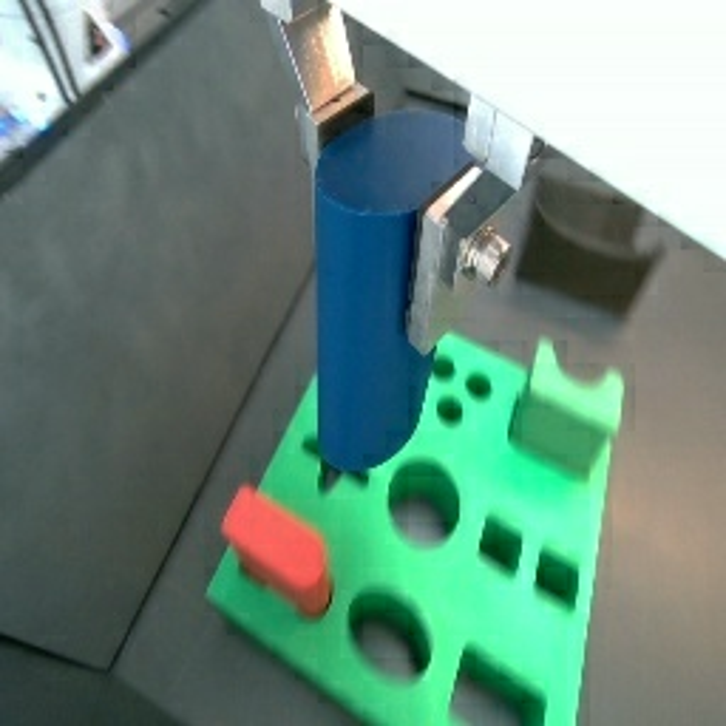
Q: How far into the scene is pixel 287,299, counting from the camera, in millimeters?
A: 461 mm.
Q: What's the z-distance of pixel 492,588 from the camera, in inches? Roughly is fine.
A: 11 in.
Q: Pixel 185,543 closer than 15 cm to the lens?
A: No.
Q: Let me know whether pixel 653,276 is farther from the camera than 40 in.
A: No.
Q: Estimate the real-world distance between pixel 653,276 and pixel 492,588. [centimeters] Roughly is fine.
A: 36 cm.
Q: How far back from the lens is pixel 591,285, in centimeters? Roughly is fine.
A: 46 cm.
